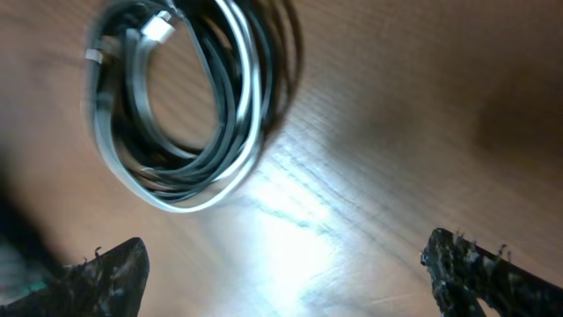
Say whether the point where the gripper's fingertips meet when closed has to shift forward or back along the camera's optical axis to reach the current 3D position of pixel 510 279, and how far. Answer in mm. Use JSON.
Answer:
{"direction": "back", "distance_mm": 33}

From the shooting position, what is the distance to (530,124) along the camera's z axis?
120mm

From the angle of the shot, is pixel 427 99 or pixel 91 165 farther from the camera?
pixel 91 165

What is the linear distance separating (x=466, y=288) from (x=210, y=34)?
0.160 m

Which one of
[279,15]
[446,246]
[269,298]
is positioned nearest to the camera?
[446,246]

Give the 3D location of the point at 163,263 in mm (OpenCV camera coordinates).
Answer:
(-93, 86, 229)

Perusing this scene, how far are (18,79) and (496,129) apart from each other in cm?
38.1

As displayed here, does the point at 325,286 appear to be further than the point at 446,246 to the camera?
Yes

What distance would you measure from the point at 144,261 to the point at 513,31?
0.170 meters

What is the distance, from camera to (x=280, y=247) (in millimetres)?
181

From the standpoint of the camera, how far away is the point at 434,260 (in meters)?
0.087

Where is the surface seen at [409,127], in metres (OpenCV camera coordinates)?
(0.064, -0.015, 0.139)

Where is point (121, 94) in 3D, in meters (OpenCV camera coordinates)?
(-0.111, -0.044, 0.200)

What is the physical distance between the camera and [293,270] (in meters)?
0.180

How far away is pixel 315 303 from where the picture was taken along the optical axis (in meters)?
0.177

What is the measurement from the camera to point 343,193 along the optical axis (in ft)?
0.520

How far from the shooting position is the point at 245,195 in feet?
0.608

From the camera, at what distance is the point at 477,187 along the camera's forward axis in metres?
0.132

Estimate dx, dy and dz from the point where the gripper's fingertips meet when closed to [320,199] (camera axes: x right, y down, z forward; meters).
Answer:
(0.024, -0.011, 0.070)

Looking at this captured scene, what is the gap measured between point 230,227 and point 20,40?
10.45 inches

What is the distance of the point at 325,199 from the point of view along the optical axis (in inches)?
6.43

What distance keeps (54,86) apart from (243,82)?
0.681ft

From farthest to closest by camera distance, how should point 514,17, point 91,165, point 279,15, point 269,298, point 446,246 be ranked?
point 91,165
point 269,298
point 279,15
point 514,17
point 446,246

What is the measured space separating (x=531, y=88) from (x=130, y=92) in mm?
226

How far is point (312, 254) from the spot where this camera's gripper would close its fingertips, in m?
0.084

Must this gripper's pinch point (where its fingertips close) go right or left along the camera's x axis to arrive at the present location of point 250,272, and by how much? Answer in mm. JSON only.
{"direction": "left", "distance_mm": 19}

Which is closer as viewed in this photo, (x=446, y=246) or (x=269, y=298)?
(x=446, y=246)
